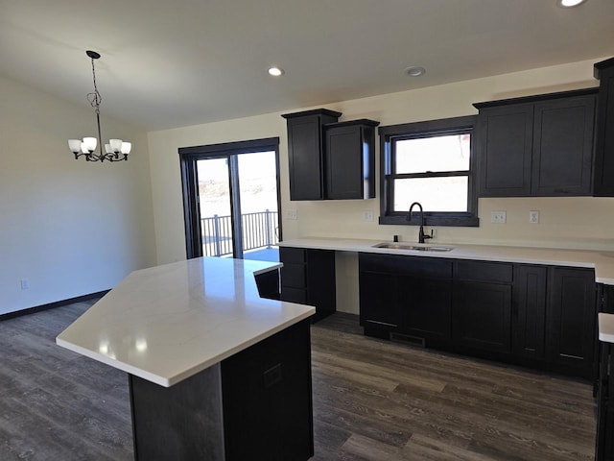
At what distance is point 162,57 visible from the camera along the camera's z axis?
370cm

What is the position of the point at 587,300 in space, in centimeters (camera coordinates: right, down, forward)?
(196, 49, 274)

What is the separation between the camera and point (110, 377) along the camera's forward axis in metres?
3.18

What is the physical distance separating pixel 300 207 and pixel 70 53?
2.85 metres

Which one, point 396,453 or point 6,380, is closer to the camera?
point 396,453

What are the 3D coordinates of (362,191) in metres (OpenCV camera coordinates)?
(0.56, -0.39, 3.97)

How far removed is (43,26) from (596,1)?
4.20 metres

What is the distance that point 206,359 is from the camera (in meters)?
1.34

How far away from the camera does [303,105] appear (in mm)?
4551

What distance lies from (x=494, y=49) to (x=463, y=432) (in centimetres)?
274

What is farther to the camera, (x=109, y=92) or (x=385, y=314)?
(x=109, y=92)

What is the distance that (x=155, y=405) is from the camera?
1730 millimetres

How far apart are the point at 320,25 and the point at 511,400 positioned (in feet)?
9.83

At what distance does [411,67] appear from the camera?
3439mm

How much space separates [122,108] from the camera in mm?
5215

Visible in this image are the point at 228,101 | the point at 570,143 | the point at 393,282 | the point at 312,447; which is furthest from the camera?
the point at 228,101

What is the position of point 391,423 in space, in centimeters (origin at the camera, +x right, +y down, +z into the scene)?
(53, 120, 244)

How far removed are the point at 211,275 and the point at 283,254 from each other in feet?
5.15

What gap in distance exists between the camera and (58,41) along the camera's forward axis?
3648 millimetres

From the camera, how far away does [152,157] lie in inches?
245

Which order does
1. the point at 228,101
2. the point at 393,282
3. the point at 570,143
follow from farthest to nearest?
the point at 228,101, the point at 393,282, the point at 570,143

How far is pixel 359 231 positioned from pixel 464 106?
164 cm
